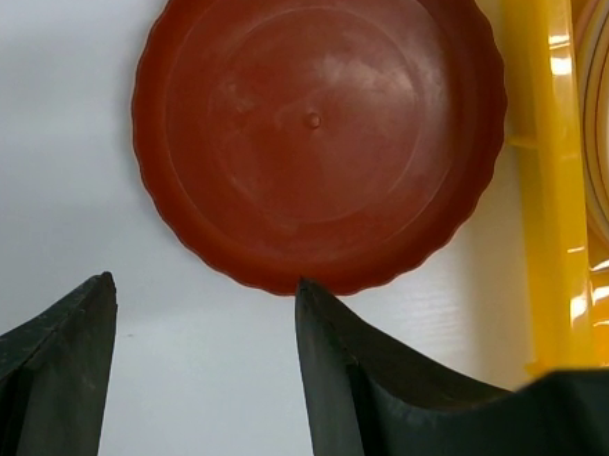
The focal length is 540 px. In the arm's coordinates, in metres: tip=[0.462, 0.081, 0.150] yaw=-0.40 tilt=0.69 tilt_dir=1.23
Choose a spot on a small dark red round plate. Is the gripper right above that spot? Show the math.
Small dark red round plate: pixel (319, 97)
Going straight down, the gripper lands at: (232, 213)
Offset right in the image ≈ 0.042 m
Offset up in the image ≈ 0.057 m
Image right, in the arm's axes = (cos(yaw), sin(yaw)) = (cos(-0.40), sin(-0.40)) = (0.921, -0.389)
Image up, in the arm's axes = (-sin(yaw), cos(yaw)) = (0.389, 0.921)
Move = offset right × image right + offset up × image up = 0.042 × (0.921, -0.389) + 0.057 × (0.389, 0.921) = (0.061, 0.036) m
Target = tip + move = (0.462, 0.081) + (0.061, 0.036) = (0.523, 0.117) m
Length of the move = √(0.061² + 0.036²) = 0.071 m
Lined up (within 0.02 m)? 0.071 ≥ 0.02, so no
